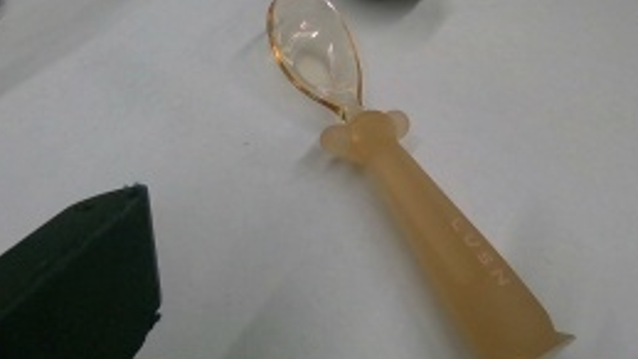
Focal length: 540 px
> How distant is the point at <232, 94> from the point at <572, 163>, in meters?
Roughly 0.106 meters in a straight line.
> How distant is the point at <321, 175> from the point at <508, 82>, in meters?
Roughly 0.076 meters in a straight line.
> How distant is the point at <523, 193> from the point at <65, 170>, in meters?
Roughly 0.125 meters in a straight line.
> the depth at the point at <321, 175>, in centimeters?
About 14.8 centimeters.
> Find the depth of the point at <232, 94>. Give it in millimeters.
165 millimeters, roughly.
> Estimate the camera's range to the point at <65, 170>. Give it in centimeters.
The depth is 14.5 centimeters.
